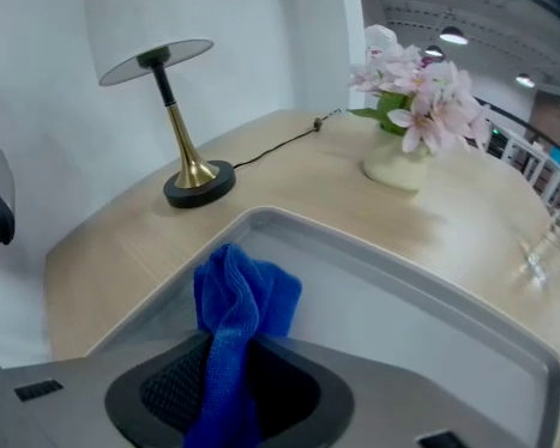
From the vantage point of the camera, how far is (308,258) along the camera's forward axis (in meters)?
0.17

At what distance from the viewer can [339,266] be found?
16.1 cm

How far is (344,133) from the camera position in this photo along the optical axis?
1.514 ft

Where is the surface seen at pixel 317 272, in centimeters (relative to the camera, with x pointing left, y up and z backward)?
(-3.4, -4.2, -15.8)

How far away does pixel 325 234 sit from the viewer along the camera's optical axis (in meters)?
0.17

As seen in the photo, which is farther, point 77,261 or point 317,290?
point 77,261

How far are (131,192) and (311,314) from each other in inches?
17.49

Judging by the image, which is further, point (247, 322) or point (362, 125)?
point (362, 125)

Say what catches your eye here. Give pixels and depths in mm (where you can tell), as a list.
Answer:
- tray floor (402, 322)
- cloth (238, 300): 93 mm

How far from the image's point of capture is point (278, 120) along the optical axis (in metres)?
0.60

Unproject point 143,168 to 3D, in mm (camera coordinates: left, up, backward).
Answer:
(342, 155, -374)

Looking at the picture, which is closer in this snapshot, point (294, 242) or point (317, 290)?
point (317, 290)

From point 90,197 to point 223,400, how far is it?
18.99 inches

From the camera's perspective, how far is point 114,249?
19.9 cm

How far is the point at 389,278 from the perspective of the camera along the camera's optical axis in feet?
0.49

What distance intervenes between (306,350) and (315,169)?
0.29m

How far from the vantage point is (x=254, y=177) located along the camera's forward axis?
311 mm

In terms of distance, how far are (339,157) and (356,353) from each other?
1.091 feet
